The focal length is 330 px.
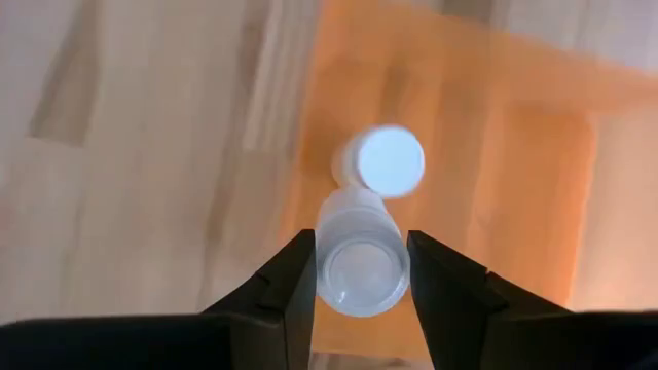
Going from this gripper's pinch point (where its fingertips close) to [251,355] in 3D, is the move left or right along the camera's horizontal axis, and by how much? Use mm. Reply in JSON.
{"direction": "left", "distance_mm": 22}

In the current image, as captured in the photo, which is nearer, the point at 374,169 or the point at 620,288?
the point at 374,169

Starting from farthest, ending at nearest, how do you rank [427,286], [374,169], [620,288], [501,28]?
[620,288] > [501,28] > [374,169] > [427,286]

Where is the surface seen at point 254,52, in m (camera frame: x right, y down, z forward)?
(-0.055, -0.089, 0.223)

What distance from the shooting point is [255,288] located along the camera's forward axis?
2.59 inches

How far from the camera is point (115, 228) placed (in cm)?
20.7

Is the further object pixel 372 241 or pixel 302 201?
pixel 302 201

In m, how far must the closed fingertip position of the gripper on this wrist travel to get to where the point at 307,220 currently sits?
0.125

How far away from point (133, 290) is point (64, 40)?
161 millimetres

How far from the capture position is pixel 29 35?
7.78 inches

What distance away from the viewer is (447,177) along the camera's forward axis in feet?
0.814

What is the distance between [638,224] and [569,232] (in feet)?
0.247

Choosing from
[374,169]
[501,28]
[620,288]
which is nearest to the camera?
[374,169]

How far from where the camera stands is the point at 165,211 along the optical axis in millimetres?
213

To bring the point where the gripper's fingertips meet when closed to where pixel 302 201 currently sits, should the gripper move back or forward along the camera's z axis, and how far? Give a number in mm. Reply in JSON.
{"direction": "forward", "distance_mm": 120}

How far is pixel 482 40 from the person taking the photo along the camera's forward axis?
25.1cm

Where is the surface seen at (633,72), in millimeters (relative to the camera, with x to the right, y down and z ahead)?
(249, -94, 274)

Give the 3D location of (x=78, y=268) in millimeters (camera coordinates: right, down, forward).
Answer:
(-160, 52, 203)

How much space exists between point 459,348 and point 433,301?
1.3 cm

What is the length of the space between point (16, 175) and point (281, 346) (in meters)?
0.232

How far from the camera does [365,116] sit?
0.236 m

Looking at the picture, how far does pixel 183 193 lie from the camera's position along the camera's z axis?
0.215 metres

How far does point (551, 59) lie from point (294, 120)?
20.9cm

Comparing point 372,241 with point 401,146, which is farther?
point 401,146

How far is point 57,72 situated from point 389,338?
281mm

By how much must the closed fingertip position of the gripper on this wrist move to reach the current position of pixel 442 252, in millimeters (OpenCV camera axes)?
(17, -1, -23)

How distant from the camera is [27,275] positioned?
7.78 inches
